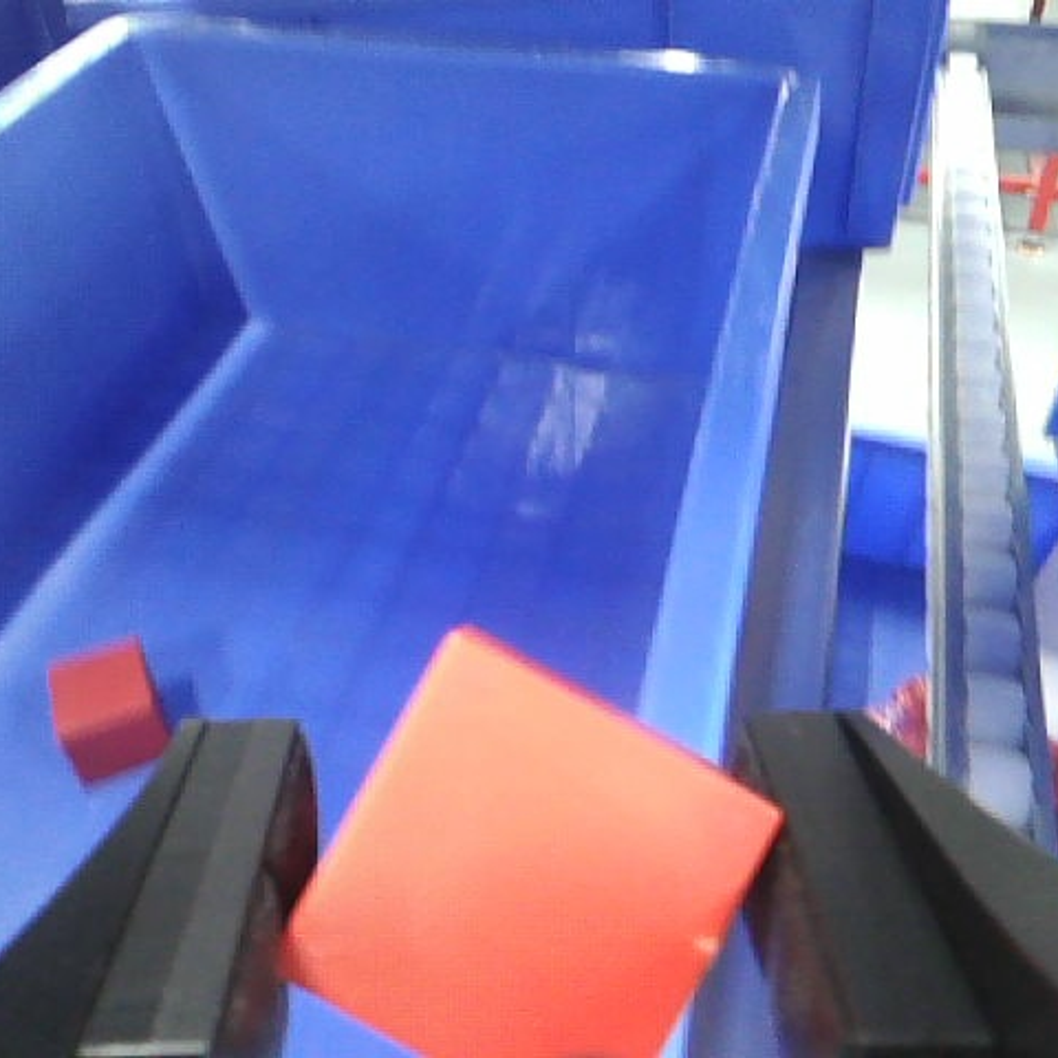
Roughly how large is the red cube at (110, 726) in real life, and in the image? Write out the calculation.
Real size ≈ 4.6 cm
Edge pixels: (87, 654), (125, 769)
Size in the image = √((125 − 87)² + (769 − 654)²) = 121 px
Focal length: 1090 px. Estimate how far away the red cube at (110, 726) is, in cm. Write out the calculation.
Distance = focal length × real size ÷ size in the image = 1090 × 4.6 ÷ 121 = 41.4 cm
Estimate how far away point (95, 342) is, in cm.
54.4
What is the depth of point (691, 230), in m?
0.534
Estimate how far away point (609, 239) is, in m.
0.549
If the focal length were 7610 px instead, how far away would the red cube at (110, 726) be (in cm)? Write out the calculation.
Distance = focal length × real size ÷ size in the image = 7610 × 4.6 ÷ 121 = 289.3 cm
